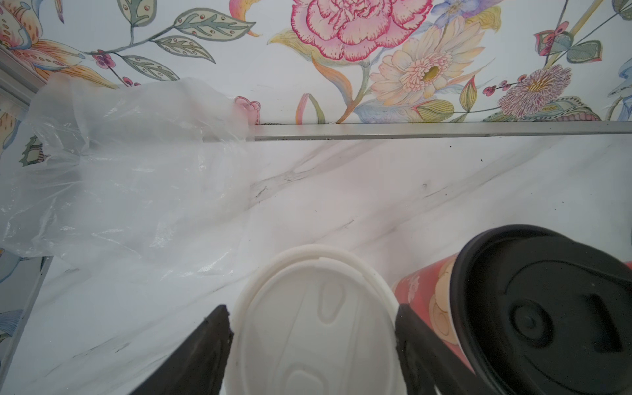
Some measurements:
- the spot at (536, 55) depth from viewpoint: 0.288 meters.
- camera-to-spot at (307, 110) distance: 0.358 meters.
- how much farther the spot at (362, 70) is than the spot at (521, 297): 0.203 meters.
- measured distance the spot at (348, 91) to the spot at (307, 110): 0.070 meters.
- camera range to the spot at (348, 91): 0.328 meters.
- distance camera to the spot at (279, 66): 0.294 meters.
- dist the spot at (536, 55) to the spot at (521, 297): 0.347 meters.
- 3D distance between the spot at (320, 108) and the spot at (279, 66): 0.090 meters.
